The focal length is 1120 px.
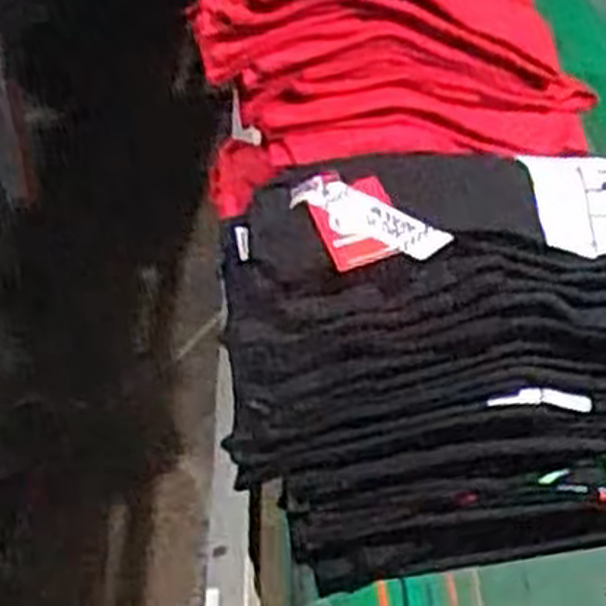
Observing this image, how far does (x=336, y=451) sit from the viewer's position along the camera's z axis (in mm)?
718

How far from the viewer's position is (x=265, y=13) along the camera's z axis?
0.906 metres

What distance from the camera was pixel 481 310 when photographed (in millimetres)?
693

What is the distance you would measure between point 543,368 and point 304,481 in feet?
0.560

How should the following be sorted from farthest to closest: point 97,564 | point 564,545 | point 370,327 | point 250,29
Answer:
1. point 97,564
2. point 250,29
3. point 564,545
4. point 370,327

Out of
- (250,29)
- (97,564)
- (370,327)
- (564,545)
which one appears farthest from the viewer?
(97,564)

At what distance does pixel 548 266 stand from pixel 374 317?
0.116 metres

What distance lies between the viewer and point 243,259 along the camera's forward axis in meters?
0.773

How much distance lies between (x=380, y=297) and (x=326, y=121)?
11.15 inches

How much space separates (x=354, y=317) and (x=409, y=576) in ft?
0.642

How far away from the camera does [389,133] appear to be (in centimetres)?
92.2

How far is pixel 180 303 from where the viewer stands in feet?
9.117

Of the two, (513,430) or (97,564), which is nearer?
(513,430)

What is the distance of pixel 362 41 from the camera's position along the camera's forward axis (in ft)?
3.022

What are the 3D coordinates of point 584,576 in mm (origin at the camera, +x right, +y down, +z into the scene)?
(191, 185, 754)

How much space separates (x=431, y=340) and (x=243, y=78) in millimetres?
325

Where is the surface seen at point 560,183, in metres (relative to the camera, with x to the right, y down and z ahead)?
(0.175, -0.082, 0.753)

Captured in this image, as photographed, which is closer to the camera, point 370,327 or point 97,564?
point 370,327

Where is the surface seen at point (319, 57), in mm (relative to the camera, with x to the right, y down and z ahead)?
(13, -201, 911)

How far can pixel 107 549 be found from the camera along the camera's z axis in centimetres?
207.4

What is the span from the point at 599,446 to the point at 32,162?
7.558ft

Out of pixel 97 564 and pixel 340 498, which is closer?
pixel 340 498

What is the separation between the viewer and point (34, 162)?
2.835 metres
